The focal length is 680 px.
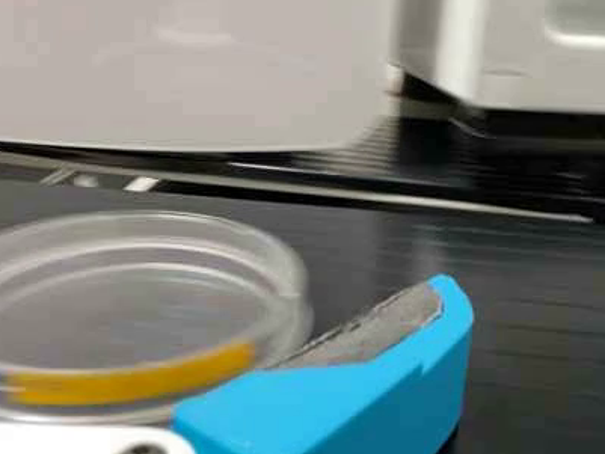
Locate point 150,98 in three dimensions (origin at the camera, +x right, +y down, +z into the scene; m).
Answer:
(-0.078, -0.066, 0.358)

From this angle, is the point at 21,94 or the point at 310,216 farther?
the point at 21,94

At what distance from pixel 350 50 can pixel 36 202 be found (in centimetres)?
16.5

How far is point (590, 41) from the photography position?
0.322m

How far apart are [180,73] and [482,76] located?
0.152m

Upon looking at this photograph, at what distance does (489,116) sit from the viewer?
1.102 feet

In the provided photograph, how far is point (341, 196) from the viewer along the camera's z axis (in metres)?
0.365

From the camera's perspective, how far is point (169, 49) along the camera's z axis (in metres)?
0.348

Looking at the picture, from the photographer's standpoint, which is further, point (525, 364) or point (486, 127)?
point (486, 127)

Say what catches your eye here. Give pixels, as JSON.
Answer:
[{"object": "dish", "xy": [118, 291]}]

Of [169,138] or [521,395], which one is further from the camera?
[169,138]

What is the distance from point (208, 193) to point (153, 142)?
3.9 centimetres

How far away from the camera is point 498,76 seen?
32.6cm

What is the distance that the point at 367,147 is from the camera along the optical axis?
40.4 cm

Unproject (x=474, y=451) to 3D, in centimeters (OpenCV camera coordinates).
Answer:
(4.0, 5.2, 15.6)

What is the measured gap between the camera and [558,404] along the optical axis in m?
0.171

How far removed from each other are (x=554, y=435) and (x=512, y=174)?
22.9cm

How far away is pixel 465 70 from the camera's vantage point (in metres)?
0.327
